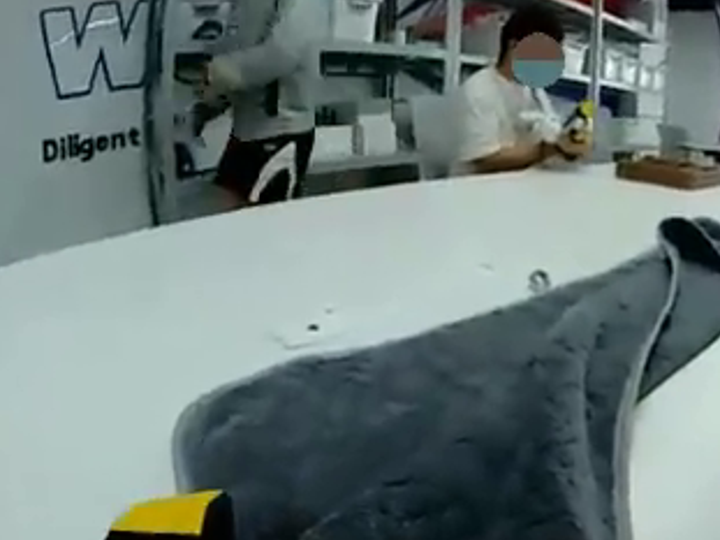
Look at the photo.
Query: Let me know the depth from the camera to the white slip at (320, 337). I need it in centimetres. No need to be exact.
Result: Around 40 centimetres.
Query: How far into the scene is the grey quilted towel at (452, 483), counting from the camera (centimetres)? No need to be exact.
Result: It's roughly 21 centimetres from the lens.
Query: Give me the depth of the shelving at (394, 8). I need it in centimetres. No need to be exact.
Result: That's 291 centimetres.
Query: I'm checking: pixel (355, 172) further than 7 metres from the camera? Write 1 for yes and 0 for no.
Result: 0
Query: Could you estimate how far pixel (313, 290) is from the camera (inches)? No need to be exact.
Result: Approximately 20 inches.
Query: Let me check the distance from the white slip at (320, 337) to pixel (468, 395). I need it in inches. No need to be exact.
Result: The distance is about 6 inches.
